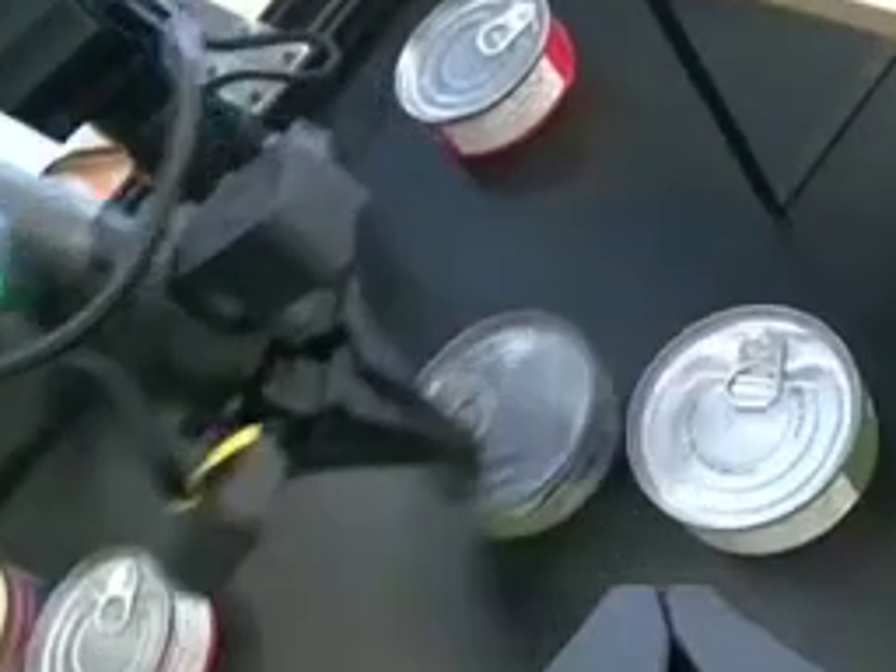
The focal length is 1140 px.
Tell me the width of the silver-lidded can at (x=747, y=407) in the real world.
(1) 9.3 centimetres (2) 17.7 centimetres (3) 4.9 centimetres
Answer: (1) 9.3 centimetres
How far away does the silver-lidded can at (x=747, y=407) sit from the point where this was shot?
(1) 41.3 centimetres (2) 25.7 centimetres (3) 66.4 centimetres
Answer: (1) 41.3 centimetres
